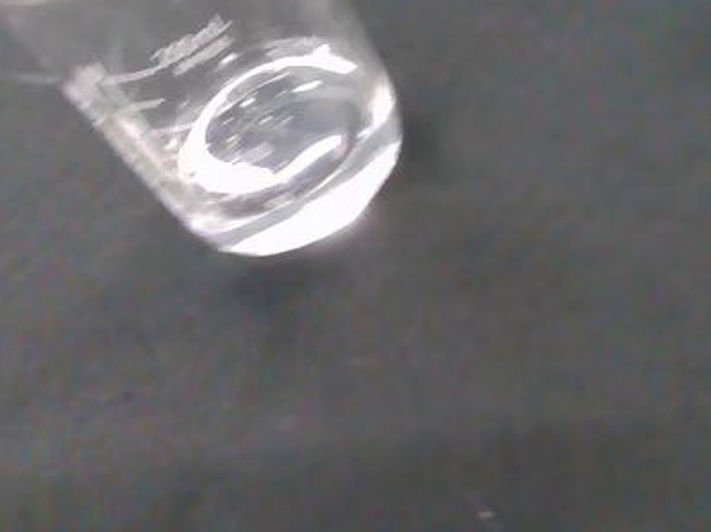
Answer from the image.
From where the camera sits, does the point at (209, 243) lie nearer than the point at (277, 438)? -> no
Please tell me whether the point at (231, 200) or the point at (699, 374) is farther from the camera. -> the point at (231, 200)
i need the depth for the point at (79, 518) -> around 250 mm
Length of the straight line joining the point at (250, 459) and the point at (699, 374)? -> around 97 mm
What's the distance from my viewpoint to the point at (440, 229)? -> around 257 mm
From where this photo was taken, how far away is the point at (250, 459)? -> around 241 mm
